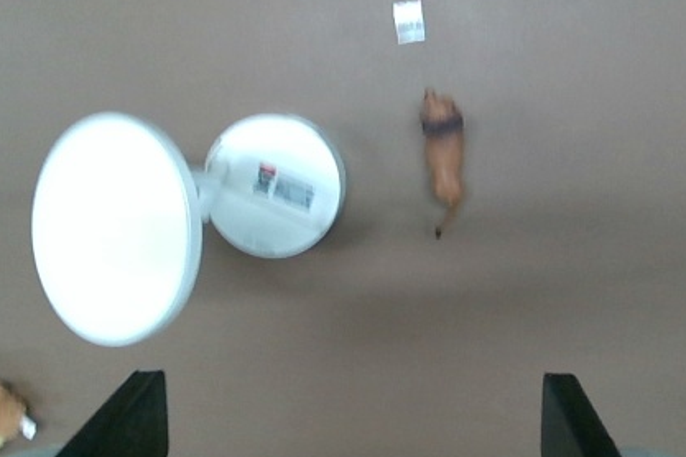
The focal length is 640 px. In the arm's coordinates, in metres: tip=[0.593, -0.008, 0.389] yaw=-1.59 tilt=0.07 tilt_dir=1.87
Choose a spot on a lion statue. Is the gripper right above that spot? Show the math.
Lion statue: pixel (443, 160)
Going straight down, the gripper lands at: (414, 167)
Error right in the picture ≈ 0.025 m
Error up in the picture ≈ 0.012 m
Picture right, in the arm's axes = (cos(yaw), sin(yaw)) = (cos(-1.59), sin(-1.59)) = (-0.019, -1.000)
Picture up, in the arm's axes = (-sin(yaw), cos(yaw)) = (1.000, -0.019)
Move = error right * picture right + error up * picture up = 0.025 * (-0.019, -1.000) + 0.012 * (1.000, -0.019) = (0.012, -0.025) m
New position = tip + move = (0.593, -0.008) + (0.012, -0.025) = (0.605, -0.033) m
Distance to move = sqrt(0.012^2 + (-0.025)^2) = 0.028 m
Lined up (within 0.02 m)? 0.028 >= 0.02, so no
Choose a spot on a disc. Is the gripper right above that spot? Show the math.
Disc: pixel (115, 226)
Going straight down, the gripper lands at: (414, 167)
Error right in the picture ≈ -0.143 m
Error up in the picture ≈ 0.006 m (measured parallel to the ground, though from here the point appears below the landing spot)
Picture right, in the arm's axes = (cos(yaw), sin(yaw)) = (cos(-1.59), sin(-1.59)) = (-0.019, -1.000)
Picture up, in the arm's axes = (-sin(yaw), cos(yaw)) = (1.000, -0.019)
Move = error right * picture right + error up * picture up = -0.143 * (-0.019, -1.000) + 0.006 * (1.000, -0.019) = (0.009, 0.143) m
New position = tip + move = (0.593, -0.008) + (0.009, 0.143) = (0.602, 0.135) m
Distance to move = sqrt(0.009^2 + 0.143^2) = 0.143 m
Lined up (within 0.02 m)? 0.143 >= 0.02, so no
